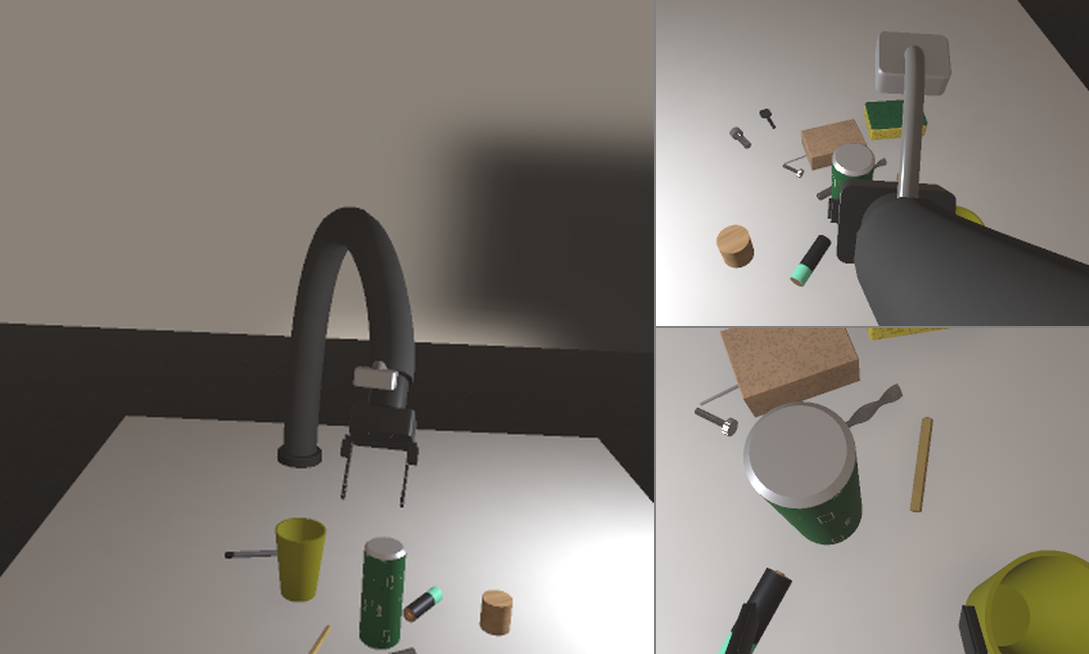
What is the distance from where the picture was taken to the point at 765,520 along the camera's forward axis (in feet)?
1.05

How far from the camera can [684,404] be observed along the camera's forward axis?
0.35 meters

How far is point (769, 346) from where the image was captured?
1.056ft

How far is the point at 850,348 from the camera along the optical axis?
0.32 meters

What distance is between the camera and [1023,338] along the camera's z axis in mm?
362

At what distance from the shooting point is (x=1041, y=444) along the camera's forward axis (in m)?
0.34

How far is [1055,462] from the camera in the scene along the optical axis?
0.33m

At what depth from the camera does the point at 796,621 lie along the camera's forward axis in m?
0.30

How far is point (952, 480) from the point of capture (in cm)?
32.9
